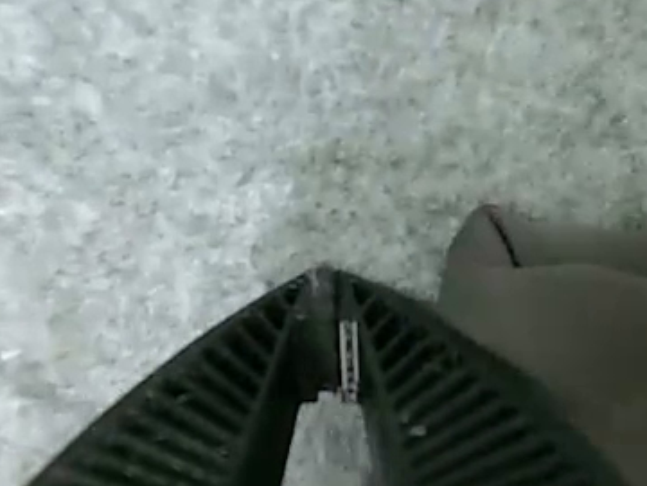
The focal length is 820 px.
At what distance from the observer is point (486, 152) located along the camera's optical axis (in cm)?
11.1

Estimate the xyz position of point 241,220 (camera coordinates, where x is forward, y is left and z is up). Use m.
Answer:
(0.114, 0.011, 0.003)

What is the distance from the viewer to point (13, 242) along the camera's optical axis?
0.114 m

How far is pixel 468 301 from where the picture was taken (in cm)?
11.7

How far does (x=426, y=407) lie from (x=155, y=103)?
5.2 cm

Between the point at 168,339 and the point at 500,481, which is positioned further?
the point at 168,339

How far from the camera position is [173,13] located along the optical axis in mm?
104

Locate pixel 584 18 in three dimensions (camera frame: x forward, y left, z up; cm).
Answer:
(10.5, -3.5, 3.0)

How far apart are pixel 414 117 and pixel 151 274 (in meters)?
0.042

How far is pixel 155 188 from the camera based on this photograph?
112mm

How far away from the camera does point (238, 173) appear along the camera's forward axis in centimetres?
11.1

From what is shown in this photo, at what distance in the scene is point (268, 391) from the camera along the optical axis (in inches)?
4.00

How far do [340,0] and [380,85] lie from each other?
0.012 m

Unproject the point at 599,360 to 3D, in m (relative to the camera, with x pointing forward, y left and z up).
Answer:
(0.119, -0.040, -0.017)

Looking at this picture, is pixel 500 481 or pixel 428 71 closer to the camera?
pixel 500 481

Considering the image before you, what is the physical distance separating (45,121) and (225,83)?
0.024m

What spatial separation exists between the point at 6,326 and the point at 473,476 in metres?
0.068

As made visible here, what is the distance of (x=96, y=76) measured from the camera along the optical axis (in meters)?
0.106

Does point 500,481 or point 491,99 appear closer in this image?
point 500,481

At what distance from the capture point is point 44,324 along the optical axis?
118 mm
